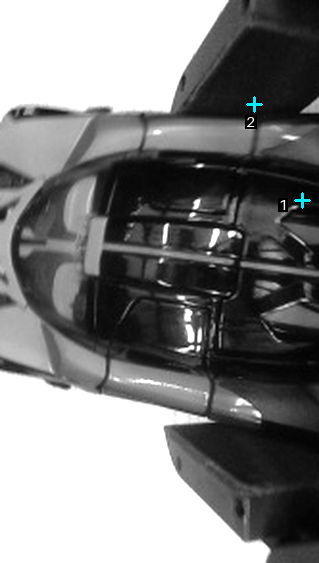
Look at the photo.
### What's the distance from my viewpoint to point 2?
8.5 centimetres

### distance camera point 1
7.6 centimetres

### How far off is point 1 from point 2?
2.3 centimetres

